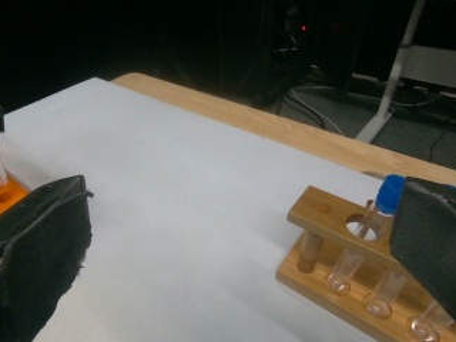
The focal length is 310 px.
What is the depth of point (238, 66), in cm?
161.6
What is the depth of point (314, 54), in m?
2.04
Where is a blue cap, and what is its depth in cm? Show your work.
Pixel: (391, 188)
Edges: (383, 212), (395, 174)
Size in the image = √((395 - 383)² + (212 - 174)²) = 40 px
Actual size ≈ 2.3 cm
Distance from the camera = focal length · actual size / size in the image = 310 · 2.3 / 40 = 17.8 cm
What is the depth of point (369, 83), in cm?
200.9
